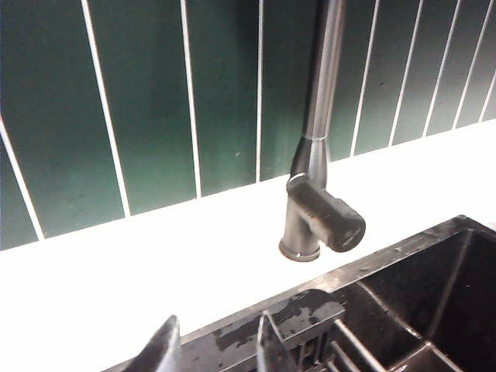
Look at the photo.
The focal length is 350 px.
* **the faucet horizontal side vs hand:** right
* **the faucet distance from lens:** 29.2 centimetres
